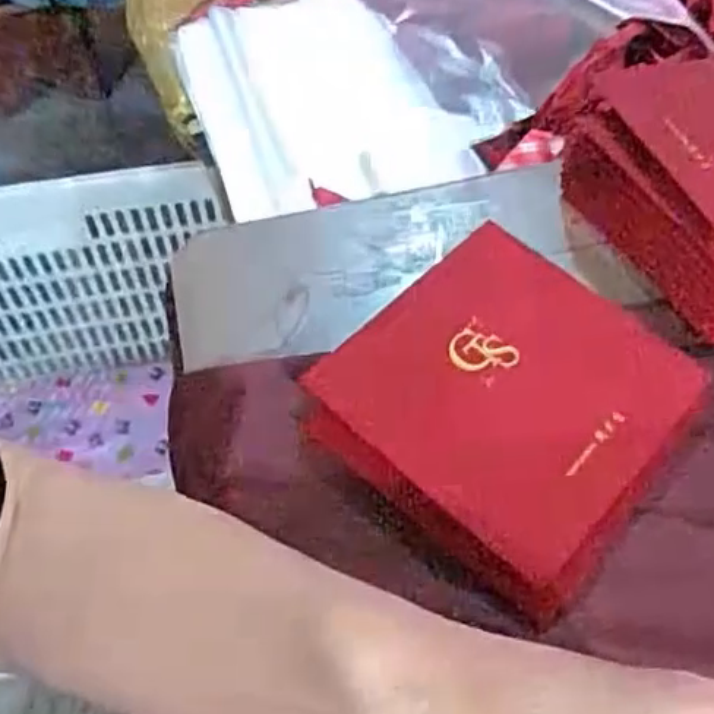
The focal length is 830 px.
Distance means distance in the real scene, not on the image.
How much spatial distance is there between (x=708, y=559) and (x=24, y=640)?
27.4 centimetres

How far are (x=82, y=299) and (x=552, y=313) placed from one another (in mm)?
951

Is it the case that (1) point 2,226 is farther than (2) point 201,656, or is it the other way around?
(1) point 2,226

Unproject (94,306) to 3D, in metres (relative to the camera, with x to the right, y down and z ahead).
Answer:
(-0.380, -0.078, 1.225)

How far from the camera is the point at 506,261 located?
0.413 m

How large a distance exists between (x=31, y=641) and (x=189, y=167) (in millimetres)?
771

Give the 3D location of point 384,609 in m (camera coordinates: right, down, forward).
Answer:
(0.009, 0.078, 0.271)

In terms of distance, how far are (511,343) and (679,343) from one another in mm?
90

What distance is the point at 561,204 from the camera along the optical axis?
0.475m

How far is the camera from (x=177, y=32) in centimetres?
102.5

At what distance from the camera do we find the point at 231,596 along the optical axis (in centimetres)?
29.1

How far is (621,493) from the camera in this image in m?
0.363

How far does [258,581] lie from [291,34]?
0.892 meters

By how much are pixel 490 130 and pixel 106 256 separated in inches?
22.74

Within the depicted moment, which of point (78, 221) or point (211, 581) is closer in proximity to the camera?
point (211, 581)

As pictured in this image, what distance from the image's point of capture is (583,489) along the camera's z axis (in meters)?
0.359

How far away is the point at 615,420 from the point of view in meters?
0.374

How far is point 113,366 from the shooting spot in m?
1.310

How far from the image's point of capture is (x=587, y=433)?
1.210 feet

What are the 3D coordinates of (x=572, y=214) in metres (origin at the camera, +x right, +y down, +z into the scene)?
(0.126, -0.084, 0.470)

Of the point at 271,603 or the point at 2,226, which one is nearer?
the point at 271,603
